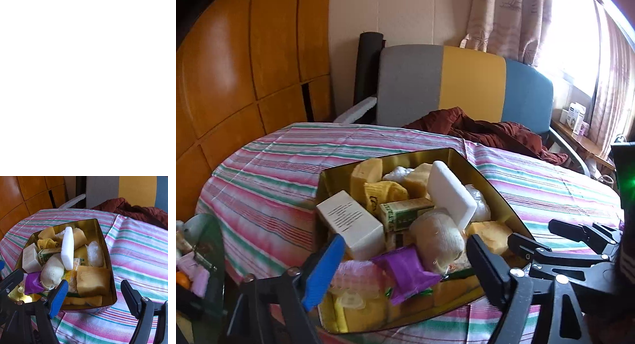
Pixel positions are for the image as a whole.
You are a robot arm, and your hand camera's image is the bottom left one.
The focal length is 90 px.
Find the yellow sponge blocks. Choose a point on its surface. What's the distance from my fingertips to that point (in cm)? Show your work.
Where the fingertips would meet: pixel (94, 281), depth ≈ 12.9 cm
Yellow sponge blocks: pixel (93, 280), depth ≈ 16.6 cm
Forward = object depth - fingertip depth = 16.6 - 12.9 = 3.7 cm
Right of the fingertips ≈ -0.2 cm
Down from the fingertips ≈ 1.0 cm
Distance = sqrt(forward^2 + right^2 + down^2) = sqrt(3.7^2 + (-0.2)^2 + 1.0^2) = 3.8 cm
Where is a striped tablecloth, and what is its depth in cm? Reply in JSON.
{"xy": [161, 259], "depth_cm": 23.3}
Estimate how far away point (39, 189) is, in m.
0.699
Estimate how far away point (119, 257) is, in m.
0.249
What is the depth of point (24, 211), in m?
0.649
